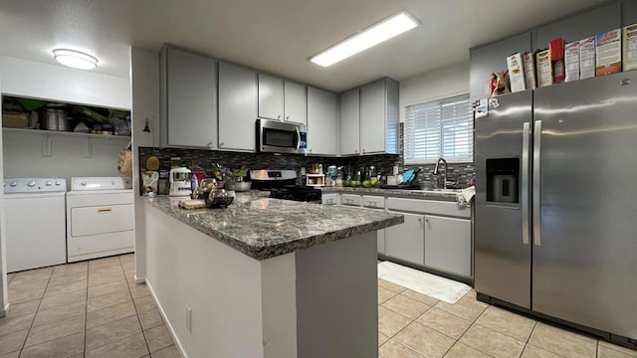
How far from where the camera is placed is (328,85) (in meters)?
3.68

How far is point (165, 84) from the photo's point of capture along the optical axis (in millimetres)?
2502

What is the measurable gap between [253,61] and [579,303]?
11.3 ft

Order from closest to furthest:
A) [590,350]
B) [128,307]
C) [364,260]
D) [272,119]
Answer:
[364,260]
[590,350]
[128,307]
[272,119]

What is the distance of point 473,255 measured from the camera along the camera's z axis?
2.36m

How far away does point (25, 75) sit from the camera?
290 cm

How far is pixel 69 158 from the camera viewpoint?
3480 millimetres

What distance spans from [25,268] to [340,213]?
388 cm

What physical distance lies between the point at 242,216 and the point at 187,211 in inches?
14.8

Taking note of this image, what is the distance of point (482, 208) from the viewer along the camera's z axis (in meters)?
2.11

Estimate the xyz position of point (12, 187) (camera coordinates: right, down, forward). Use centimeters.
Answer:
(-352, 10, 298)

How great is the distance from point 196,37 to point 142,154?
127cm

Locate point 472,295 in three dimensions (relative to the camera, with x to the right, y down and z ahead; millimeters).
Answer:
(1339, 1018, 2254)

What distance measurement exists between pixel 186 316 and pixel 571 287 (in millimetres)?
2434

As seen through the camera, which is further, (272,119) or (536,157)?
(272,119)

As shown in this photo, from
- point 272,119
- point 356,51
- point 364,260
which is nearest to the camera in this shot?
point 364,260

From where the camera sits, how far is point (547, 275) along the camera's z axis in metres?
1.82

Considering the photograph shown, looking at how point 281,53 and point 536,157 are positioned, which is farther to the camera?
point 281,53

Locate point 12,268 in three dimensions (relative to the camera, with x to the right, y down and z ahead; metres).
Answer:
(-3.34, 0.98, 2.83)

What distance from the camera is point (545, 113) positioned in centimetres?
179

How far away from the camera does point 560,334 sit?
172 cm

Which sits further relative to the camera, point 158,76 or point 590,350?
point 158,76

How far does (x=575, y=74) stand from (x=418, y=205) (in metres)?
1.55
